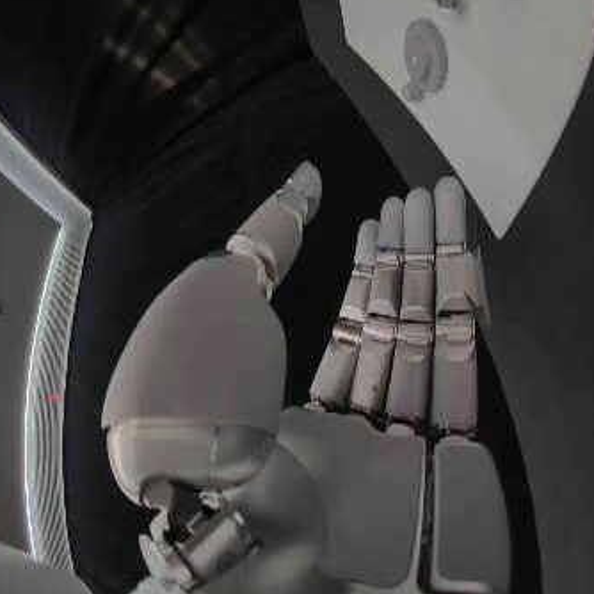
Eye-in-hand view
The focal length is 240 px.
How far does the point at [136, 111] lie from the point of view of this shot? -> The point at [136, 111] sits about 119.5 centimeters away.
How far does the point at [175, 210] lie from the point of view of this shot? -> The point at [175, 210] sits about 115.1 centimeters away.
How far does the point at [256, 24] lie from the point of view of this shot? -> The point at [256, 24] sits about 97.6 centimeters away.
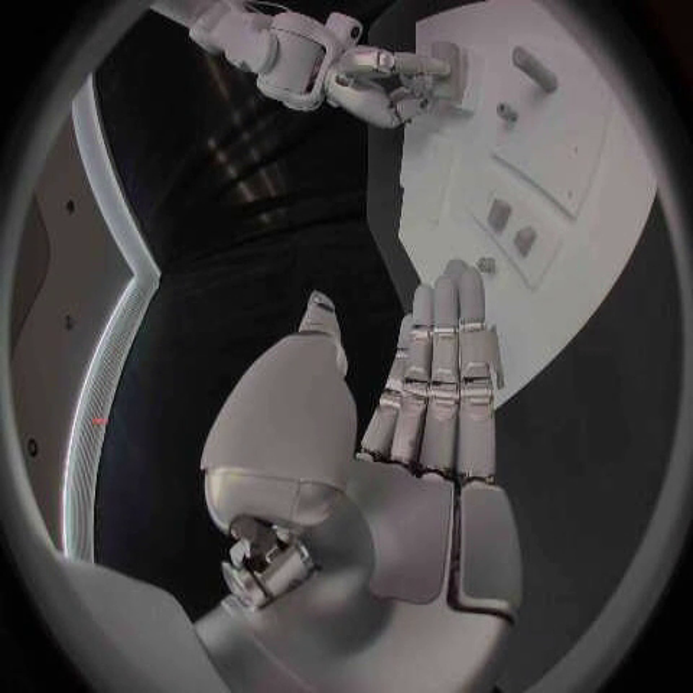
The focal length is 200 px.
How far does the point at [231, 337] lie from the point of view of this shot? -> The point at [231, 337] sits about 97.5 centimeters away.
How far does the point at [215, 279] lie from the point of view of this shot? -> The point at [215, 279] sits about 123.3 centimeters away.
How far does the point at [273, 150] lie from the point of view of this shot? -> The point at [273, 150] sits about 101.2 centimeters away.
